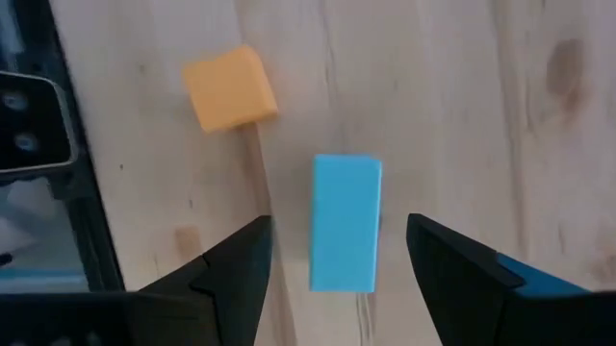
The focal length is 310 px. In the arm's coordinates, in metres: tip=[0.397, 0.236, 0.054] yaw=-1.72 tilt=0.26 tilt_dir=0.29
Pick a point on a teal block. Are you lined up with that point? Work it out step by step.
Teal block: at (344, 223)
Going straight down, the gripper lands at: (345, 208)
Gap right in the picture ≈ -0.001 m
Gap up in the picture ≈ -0.006 m
Picture right, in the arm's axes = (cos(yaw), sin(yaw)) = (cos(-1.72), sin(-1.72)) = (-0.149, -0.989)
Picture up, in the arm's axes = (-sin(yaw), cos(yaw)) = (0.989, -0.149)
Move = gap right × picture right + gap up × picture up = -0.001 × (-0.149, -0.989) + (-0.006) × (0.989, -0.149) = (-0.006, 0.002) m
Target = tip + move = (0.397, 0.236) + (-0.006, 0.002) = (0.391, 0.238) m
Distance to move = √((-0.006)² + 0.002²) = 0.006 m
Lined up (within 0.02 m)? 0.006 < 0.02, so yes
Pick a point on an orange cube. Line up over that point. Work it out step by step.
Orange cube: at (229, 88)
Going straight down, the gripper lands at: (345, 208)
Gap right in the picture ≈ -0.050 m
Gap up in the picture ≈ 0.051 m
Picture right, in the arm's axes = (cos(yaw), sin(yaw)) = (cos(-1.72), sin(-1.72)) = (-0.149, -0.989)
Picture up, in the arm's axes = (-sin(yaw), cos(yaw)) = (0.989, -0.149)
Move = gap right × picture right + gap up × picture up = -0.050 × (-0.149, -0.989) + 0.051 × (0.989, -0.149) = (0.058, 0.042) m
Target = tip + move = (0.397, 0.236) + (0.058, 0.042) = (0.455, 0.278) m
Distance to move = √(0.058² + 0.042²) = 0.072 m
Lined up to begin with (within 0.02 m)? 0.072 ≥ 0.02, so no
